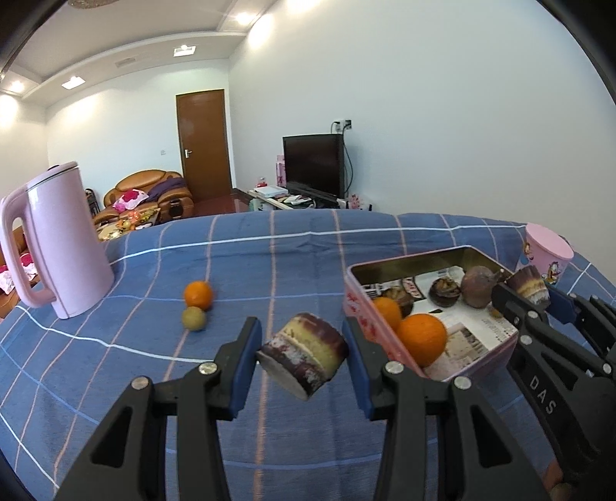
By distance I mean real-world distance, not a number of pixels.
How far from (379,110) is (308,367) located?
153.1 cm

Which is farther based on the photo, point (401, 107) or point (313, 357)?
point (401, 107)

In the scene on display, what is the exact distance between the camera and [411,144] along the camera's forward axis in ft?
3.538

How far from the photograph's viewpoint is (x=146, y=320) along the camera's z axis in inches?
9.08

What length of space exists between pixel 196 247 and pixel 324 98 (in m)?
1.787

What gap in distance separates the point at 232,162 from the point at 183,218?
1.671 metres

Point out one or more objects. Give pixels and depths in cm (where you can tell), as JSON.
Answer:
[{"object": "pink kettle", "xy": [62, 247]}, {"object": "short purple-and-yellow fruit chunk", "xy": [304, 353], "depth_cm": 9.1}]

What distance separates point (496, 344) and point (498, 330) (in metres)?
0.026

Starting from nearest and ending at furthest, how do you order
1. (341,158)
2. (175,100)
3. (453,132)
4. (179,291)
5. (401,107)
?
(179,291), (453,132), (401,107), (341,158), (175,100)

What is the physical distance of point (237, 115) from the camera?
3200 millimetres

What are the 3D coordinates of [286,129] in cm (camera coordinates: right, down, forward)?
(-15.2, -136.5, 212.2)

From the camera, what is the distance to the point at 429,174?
41.39 inches

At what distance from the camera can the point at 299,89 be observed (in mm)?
1726

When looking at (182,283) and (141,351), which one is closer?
(141,351)

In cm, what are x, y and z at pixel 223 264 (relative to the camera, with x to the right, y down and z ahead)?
(-10.5, 0.1, 30.6)

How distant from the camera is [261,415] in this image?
145 mm

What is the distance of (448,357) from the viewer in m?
0.174

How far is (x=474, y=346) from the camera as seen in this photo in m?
0.175
